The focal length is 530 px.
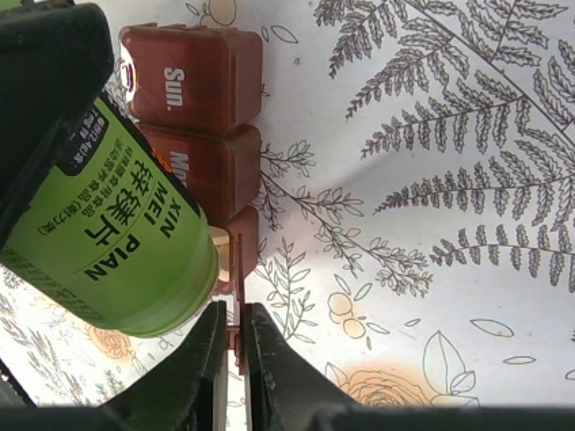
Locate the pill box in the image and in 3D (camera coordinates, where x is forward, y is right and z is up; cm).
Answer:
(194, 77), at (15.1, -2.7, 3.9)

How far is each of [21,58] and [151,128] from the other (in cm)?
7.8

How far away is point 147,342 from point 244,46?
0.155 metres

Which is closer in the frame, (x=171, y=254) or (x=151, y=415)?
(x=151, y=415)

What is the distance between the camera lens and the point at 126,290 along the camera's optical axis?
132 mm

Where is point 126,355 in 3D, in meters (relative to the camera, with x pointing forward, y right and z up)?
(0.259, -0.081, -0.071)

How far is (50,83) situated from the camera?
9.3cm

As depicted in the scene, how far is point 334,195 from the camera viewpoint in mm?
174

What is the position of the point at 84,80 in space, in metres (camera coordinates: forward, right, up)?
(0.098, -0.038, 0.025)

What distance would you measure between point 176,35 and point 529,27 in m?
0.090

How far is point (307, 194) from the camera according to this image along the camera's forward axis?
0.178 metres

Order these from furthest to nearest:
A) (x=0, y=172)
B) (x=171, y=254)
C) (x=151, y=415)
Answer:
(x=171, y=254) → (x=0, y=172) → (x=151, y=415)

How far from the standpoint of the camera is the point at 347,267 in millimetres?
183

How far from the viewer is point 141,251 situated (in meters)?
0.129

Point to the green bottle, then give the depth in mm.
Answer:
(106, 236), 121 mm

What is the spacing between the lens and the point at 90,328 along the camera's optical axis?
26.4 centimetres

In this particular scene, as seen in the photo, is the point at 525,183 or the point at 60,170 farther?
the point at 525,183

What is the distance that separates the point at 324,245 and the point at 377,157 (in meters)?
0.037

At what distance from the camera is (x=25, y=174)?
0.317 feet
